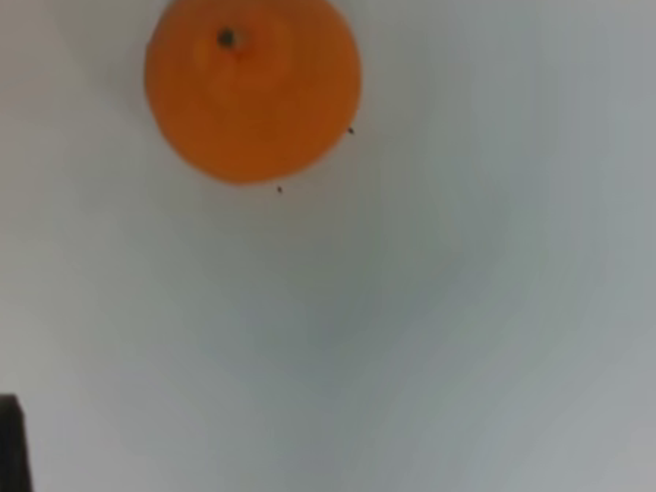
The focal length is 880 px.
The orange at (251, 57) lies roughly twenty-one centimetres from the fingertips.
